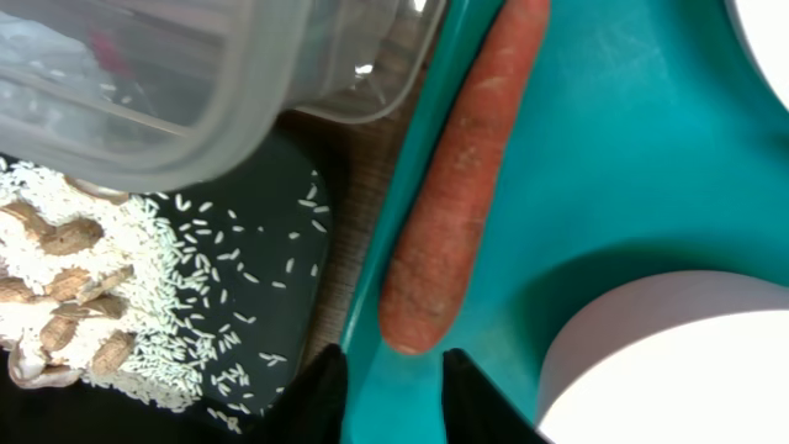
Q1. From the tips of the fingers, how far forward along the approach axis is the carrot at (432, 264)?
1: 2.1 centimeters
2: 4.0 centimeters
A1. 2: 4.0 centimeters

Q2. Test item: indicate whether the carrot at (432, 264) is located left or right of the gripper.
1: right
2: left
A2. 1: right

